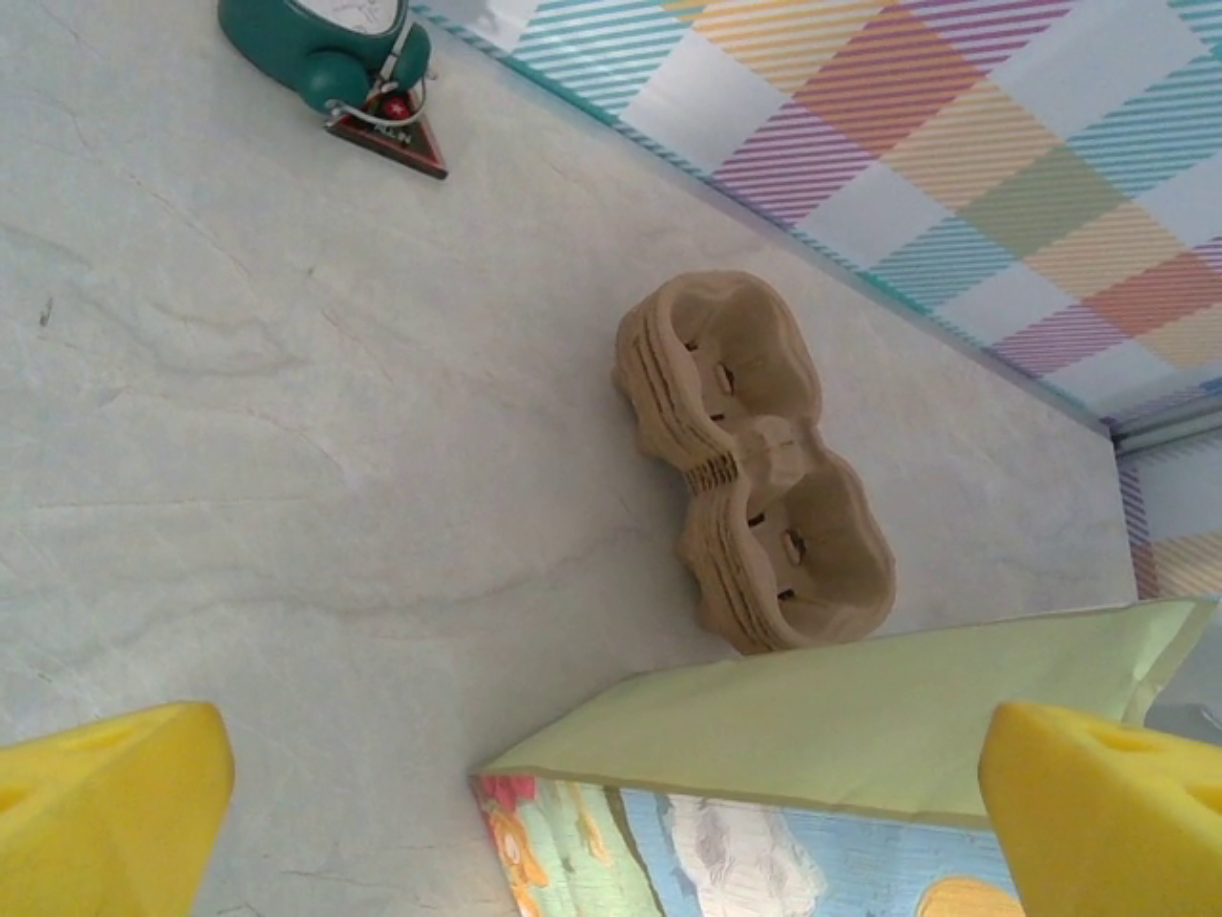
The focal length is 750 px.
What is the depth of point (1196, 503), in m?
0.78
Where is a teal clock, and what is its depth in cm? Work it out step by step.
Pixel: (337, 52)
Edge pixels: (254, 63), (428, 63)
Span in pixels = 428 − 254 = 174 px
Real span ≈ 8.9 cm
Depth = focal length × real span / span in pixels = 750 × 8.9 / 174 = 38.4 cm
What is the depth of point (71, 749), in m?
0.08
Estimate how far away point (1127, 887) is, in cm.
6.9
